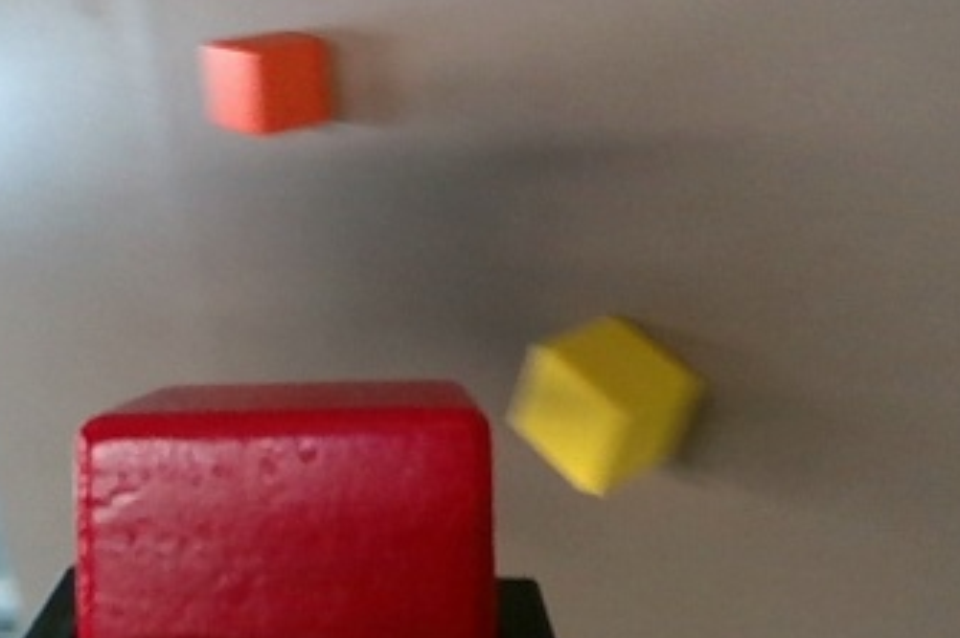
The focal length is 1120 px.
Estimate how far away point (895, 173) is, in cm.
38.3
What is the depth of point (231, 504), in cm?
13.7
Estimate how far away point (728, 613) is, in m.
0.492
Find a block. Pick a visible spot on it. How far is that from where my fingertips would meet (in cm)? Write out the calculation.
Where the fingertips would meet: pixel (310, 633), depth ≈ 16.4 cm
Block: pixel (283, 541), depth ≈ 13.6 cm
Forward = object depth - fingertip depth = 13.6 - 16.4 = -2.8 cm
Right of the fingertips ≈ -0.2 cm
Down from the fingertips ≈ -2.1 cm
Distance = √(forward² + right² + down²) = √((-2.8)² + (-0.2)² + (-2.1)²) = 3.5 cm
